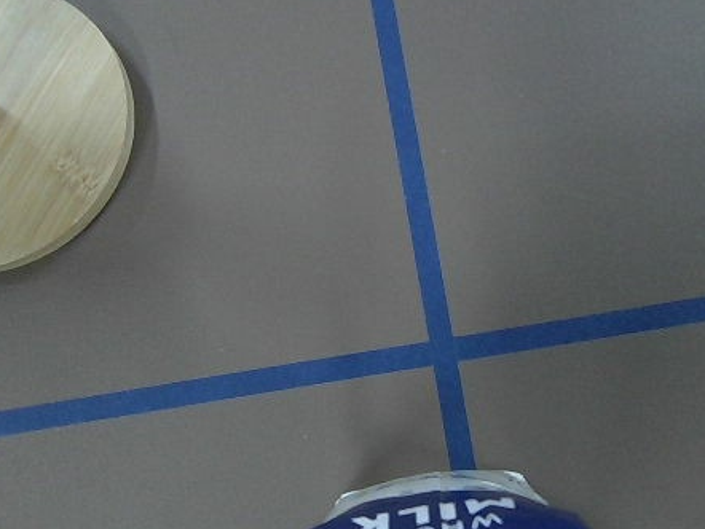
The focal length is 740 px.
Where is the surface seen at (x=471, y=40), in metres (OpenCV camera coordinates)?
(0.052, -0.097, 0.322)

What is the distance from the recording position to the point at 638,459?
0.284 meters

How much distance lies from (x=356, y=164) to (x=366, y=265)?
0.044m

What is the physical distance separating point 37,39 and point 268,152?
0.356 ft

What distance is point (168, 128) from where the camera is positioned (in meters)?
0.324

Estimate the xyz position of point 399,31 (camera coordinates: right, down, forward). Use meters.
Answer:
(0.021, -0.102, 0.325)

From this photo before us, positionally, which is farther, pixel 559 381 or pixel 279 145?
pixel 279 145

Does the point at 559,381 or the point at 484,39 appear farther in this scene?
the point at 484,39

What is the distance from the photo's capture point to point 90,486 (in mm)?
298

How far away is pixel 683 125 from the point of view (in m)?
0.308

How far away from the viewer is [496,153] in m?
0.311

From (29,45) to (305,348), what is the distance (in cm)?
17.3

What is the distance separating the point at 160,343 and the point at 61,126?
99 millimetres

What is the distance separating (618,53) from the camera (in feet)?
1.036

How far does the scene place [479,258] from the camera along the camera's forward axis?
0.995 ft

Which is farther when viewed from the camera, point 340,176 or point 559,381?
point 340,176

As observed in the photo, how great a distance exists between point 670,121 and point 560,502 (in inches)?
6.46

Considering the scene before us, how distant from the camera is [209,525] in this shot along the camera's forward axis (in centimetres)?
29.2

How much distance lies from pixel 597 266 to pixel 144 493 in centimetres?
20.3

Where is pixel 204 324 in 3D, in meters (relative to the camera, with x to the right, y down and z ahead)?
(-0.060, 0.025, 0.307)

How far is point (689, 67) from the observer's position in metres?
0.312
